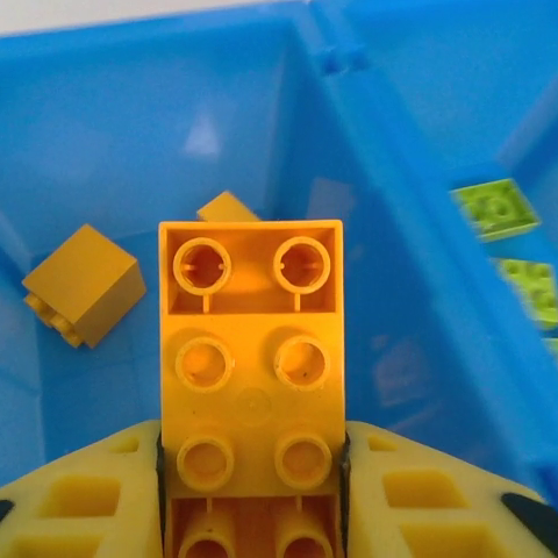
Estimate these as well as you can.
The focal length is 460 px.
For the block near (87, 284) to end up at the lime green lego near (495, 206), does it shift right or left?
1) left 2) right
2) right
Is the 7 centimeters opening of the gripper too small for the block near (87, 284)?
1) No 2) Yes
1) No
